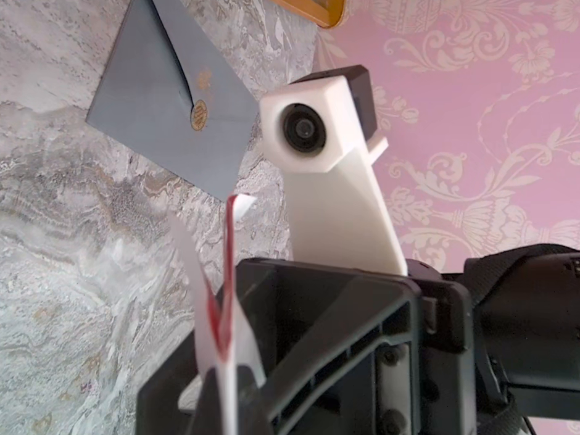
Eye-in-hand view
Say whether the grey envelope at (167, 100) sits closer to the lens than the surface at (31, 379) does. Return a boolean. False
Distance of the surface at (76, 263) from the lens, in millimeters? 257 mm
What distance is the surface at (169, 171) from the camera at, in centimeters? 33.0 cm
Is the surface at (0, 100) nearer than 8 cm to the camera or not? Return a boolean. False
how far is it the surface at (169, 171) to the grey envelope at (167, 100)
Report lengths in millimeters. 58 mm
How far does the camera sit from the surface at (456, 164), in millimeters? 641 mm
